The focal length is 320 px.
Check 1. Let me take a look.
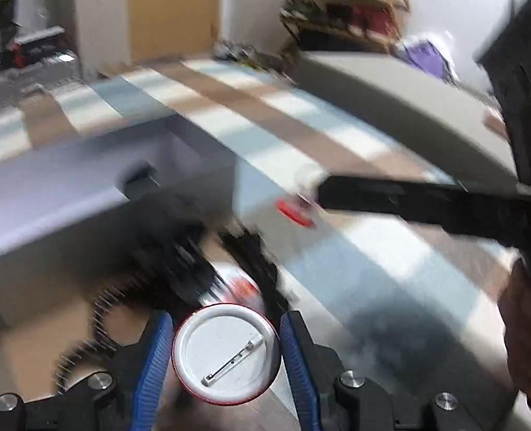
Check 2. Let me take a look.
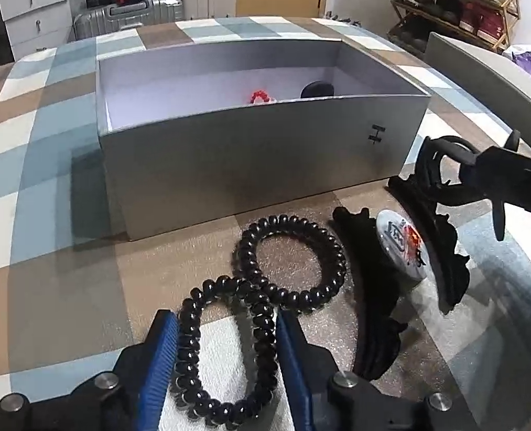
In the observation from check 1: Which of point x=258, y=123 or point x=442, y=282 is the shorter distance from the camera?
Point x=442, y=282
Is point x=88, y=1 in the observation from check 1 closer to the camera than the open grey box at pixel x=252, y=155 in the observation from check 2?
No
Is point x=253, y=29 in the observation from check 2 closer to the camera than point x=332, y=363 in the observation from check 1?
No
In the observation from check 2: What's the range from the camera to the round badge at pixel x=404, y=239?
15.5 centimetres
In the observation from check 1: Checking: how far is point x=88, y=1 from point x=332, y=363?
168.0 centimetres
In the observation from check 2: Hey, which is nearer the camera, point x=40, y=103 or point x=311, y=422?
Point x=311, y=422
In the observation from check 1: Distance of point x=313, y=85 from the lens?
53.2 centimetres
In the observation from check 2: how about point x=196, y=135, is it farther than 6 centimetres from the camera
Yes
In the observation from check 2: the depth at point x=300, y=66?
22.3 centimetres
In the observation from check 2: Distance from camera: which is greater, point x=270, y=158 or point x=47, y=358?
Point x=270, y=158
